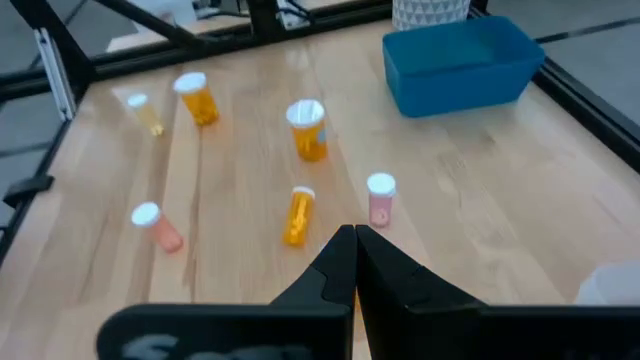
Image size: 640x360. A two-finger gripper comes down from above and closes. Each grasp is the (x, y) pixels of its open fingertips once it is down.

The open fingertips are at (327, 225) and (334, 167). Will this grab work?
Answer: No

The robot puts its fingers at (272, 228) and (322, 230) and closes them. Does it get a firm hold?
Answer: Yes

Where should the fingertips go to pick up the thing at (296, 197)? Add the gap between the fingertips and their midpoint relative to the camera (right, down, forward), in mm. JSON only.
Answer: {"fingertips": [[280, 215], [319, 218]], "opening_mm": 44, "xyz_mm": [-23, 39, 356]}

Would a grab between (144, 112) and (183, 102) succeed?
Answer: No

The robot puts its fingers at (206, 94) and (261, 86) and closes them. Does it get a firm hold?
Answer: No

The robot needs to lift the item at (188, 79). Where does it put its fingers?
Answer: [[178, 106], [217, 95]]

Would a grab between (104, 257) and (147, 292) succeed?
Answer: No

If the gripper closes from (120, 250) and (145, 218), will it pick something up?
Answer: No

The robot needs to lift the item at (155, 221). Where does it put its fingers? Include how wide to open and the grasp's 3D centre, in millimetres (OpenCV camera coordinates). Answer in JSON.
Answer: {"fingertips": [[140, 245], [178, 214]], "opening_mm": 47, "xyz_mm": [-168, 50, 337]}

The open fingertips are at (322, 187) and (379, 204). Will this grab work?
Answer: No

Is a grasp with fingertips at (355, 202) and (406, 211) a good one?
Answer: Yes

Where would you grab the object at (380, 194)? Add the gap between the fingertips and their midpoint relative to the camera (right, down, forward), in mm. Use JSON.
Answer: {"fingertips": [[357, 201], [405, 203]], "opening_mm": 47, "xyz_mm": [60, 21, 325]}

